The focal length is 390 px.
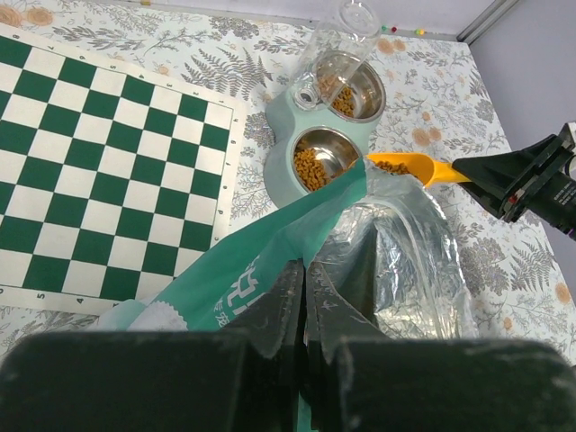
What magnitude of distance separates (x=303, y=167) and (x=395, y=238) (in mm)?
330

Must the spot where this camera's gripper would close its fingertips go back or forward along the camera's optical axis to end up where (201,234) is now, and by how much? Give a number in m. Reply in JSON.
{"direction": "forward", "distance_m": 0.353}

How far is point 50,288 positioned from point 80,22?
360 mm

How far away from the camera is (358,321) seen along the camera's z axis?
8.7 cm

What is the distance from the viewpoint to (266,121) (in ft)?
1.957

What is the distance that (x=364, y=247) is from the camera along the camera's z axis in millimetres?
244

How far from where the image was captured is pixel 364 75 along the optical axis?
25.16 inches

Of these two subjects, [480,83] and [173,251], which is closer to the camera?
[173,251]

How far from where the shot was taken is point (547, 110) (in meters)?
0.754

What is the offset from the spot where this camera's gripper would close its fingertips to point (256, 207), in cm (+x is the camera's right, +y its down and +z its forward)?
(-4.9, -3.2, 39.5)

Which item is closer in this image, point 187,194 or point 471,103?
point 187,194

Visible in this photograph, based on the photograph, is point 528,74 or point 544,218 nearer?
point 544,218

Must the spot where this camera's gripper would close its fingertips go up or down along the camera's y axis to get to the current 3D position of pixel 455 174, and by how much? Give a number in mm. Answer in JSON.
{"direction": "up", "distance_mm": 75}

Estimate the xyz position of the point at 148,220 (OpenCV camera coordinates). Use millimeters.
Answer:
(-171, 6, 484)

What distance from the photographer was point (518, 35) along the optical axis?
0.787 meters

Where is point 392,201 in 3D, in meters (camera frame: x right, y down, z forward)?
(0.065, -0.009, 0.237)

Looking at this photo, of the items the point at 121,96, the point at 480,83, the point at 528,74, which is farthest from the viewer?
the point at 480,83

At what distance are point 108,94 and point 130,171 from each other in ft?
0.366

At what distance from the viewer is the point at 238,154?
0.559 m

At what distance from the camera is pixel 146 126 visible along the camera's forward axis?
0.523m

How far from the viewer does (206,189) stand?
52.5cm

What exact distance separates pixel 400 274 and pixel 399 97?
1.858 feet

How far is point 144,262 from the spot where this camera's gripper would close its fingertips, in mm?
365

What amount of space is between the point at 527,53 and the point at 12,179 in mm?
919

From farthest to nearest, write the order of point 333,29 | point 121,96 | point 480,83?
point 480,83
point 121,96
point 333,29

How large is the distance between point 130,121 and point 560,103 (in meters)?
0.778

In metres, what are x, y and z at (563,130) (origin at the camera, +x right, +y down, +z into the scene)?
(0.359, -0.112, 0.480)
